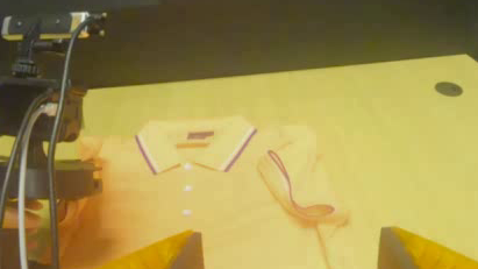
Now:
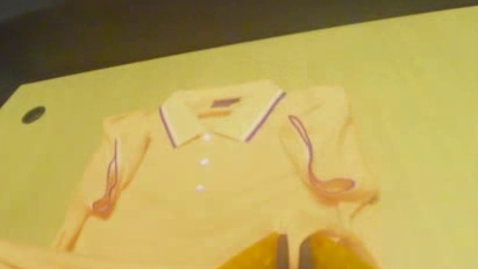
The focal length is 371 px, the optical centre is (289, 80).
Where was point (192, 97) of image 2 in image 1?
[167, 128]
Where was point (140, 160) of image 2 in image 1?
[120, 185]
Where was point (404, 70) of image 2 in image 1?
[361, 113]
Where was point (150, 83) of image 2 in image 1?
[119, 110]
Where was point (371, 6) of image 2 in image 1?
[331, 53]
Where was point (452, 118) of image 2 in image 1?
[407, 156]
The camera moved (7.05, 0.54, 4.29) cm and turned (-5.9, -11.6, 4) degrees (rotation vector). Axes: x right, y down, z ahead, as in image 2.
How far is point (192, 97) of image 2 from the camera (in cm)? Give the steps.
In image 1: (167, 128)
Lens distortion: too large to triangulate
Depth ≈ 52.0 cm
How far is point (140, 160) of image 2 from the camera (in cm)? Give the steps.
In image 1: (120, 185)
Lens distortion: too large to triangulate
Depth ≈ 42.7 cm
